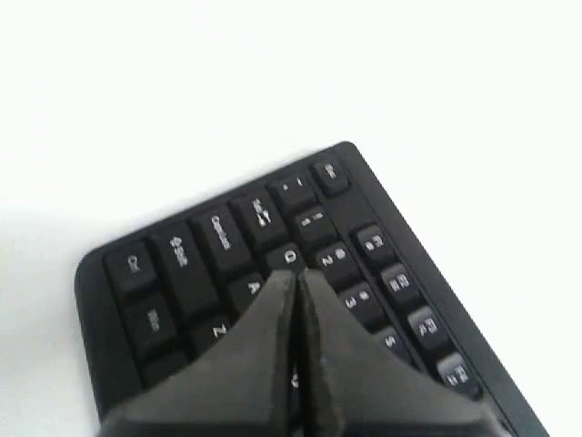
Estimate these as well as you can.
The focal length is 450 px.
Work out how far the gripper fingertips are from the keyboard at (165, 290). Answer in m. Answer: The gap is 0.080 m.
